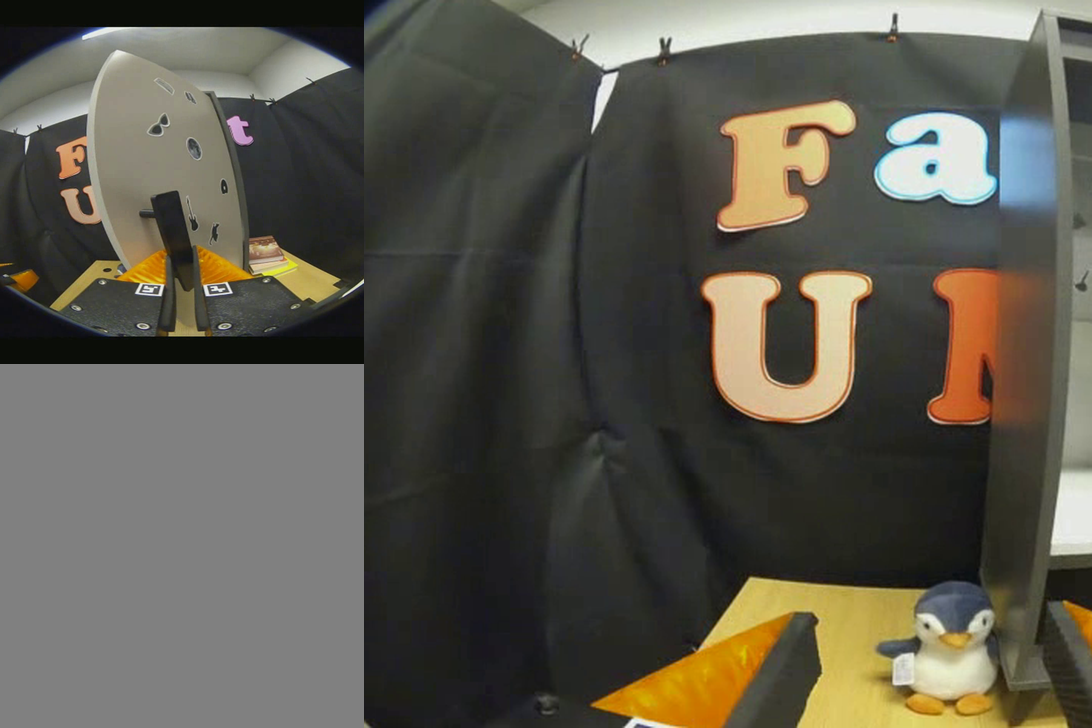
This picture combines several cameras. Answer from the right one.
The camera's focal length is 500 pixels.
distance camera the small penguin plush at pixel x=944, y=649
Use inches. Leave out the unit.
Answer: 18.1
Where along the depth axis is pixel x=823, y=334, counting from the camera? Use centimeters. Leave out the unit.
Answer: 87.9
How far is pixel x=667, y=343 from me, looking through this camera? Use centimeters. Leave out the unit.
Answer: 102.4
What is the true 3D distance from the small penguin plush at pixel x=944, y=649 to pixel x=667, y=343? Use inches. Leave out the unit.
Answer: 31.6
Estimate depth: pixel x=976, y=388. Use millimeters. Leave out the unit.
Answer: 761
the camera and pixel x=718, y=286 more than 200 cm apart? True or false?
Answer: false
